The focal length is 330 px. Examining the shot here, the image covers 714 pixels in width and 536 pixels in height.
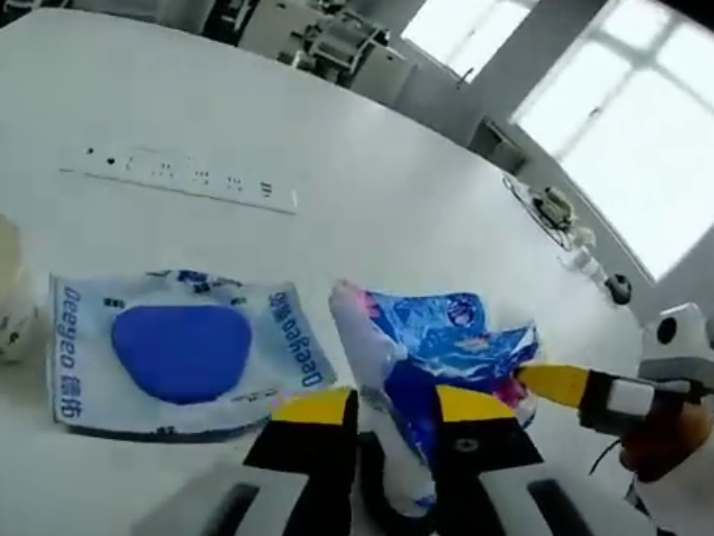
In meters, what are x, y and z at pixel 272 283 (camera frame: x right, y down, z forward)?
(-0.080, 0.015, 0.305)

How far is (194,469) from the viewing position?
16.5cm

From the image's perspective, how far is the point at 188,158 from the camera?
34.4 cm

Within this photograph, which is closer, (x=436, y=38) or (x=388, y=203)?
(x=388, y=203)

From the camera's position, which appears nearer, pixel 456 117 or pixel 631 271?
pixel 456 117

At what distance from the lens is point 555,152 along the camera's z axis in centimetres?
205.1

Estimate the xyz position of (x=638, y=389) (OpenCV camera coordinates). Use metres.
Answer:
(0.172, 0.083, 0.141)

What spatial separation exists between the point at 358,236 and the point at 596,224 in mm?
2094

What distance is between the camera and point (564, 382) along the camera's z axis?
0.549 ft

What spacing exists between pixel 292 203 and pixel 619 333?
42.40 inches

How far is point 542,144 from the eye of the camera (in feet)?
7.01

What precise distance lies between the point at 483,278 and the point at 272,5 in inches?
111.72

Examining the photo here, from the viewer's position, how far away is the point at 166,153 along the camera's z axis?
0.33 meters

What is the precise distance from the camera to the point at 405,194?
1.936ft

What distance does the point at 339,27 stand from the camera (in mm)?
2420

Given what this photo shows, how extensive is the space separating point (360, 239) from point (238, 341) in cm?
22.8

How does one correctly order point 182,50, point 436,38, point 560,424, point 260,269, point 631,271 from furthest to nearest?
1. point 436,38
2. point 631,271
3. point 182,50
4. point 560,424
5. point 260,269

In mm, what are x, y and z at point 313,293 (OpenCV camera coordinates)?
(-43, 25, 324)

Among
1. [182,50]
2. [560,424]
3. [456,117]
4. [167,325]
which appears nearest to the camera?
[167,325]

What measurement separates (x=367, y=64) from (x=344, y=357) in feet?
10.53

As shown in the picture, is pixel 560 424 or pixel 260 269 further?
pixel 560 424

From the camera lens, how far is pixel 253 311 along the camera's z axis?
260 mm

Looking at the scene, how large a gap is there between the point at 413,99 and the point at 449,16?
2.95 metres
